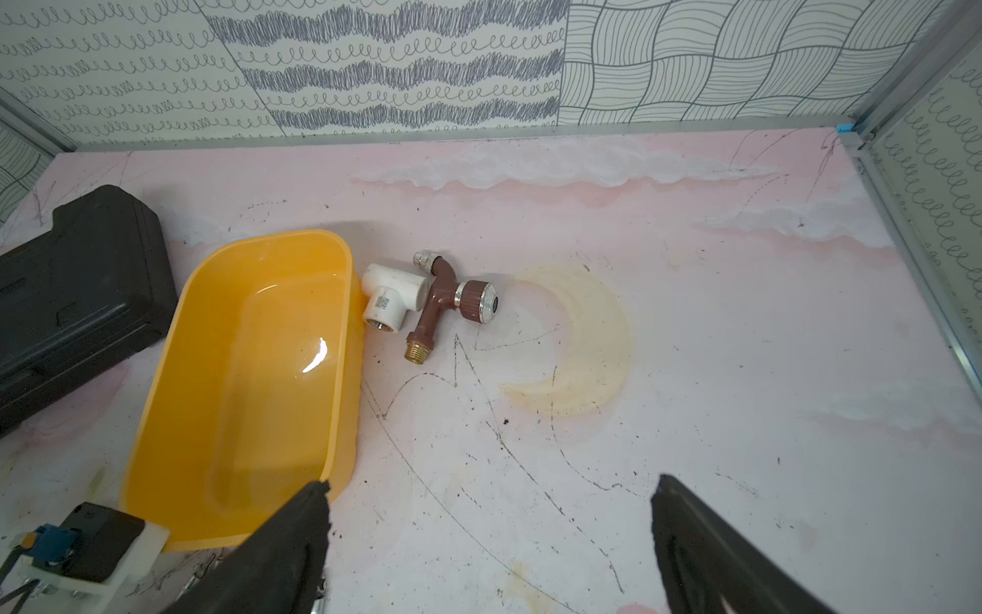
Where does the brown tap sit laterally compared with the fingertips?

1.6 centimeters left

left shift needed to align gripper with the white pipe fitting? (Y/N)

Y

